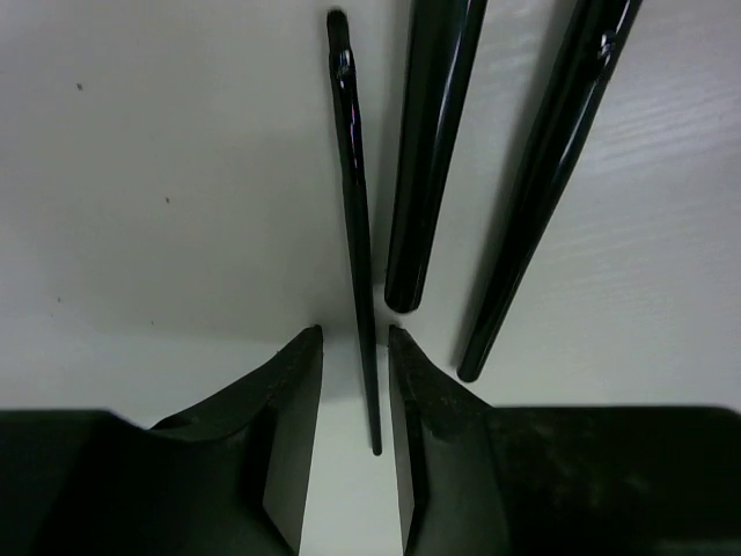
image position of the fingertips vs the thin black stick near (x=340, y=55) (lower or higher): lower
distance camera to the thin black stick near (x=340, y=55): 9.5 centimeters
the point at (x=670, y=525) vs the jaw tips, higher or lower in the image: lower
